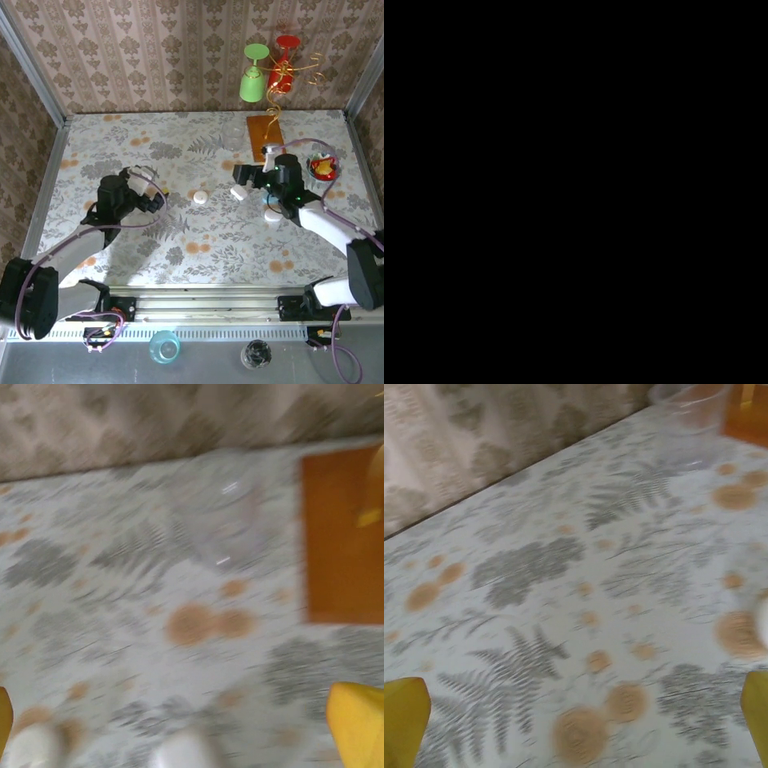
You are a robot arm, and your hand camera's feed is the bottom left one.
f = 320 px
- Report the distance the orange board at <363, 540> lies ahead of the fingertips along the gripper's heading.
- 19.4cm
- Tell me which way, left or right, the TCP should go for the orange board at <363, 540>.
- Right
